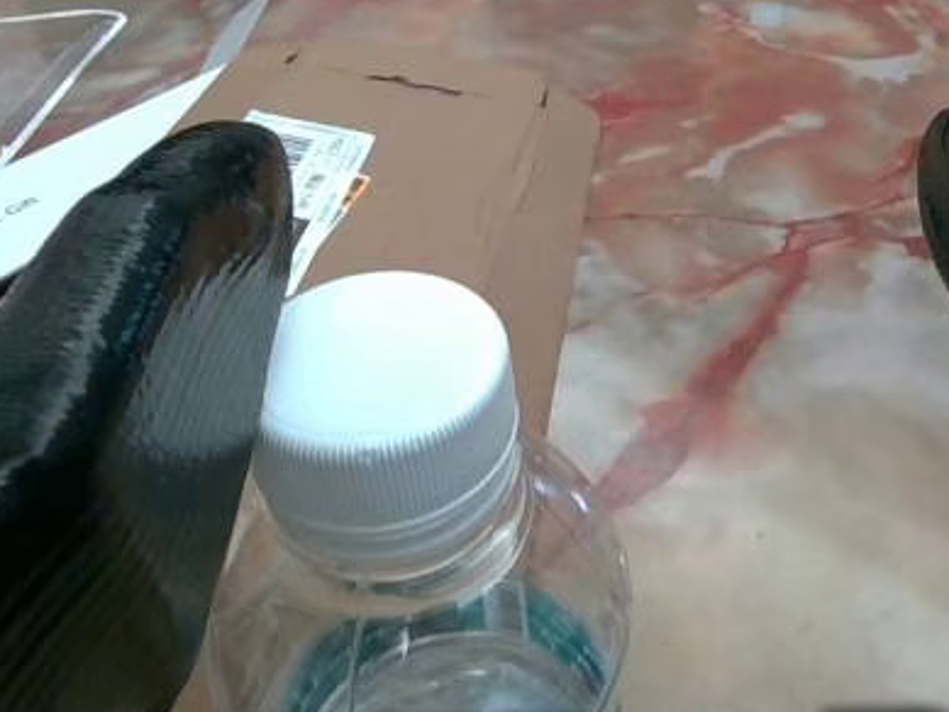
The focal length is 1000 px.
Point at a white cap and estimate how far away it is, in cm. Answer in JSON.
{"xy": [389, 398], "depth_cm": 9.2}
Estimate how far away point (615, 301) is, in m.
0.31
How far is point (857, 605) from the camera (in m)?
0.22
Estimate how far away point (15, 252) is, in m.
0.31
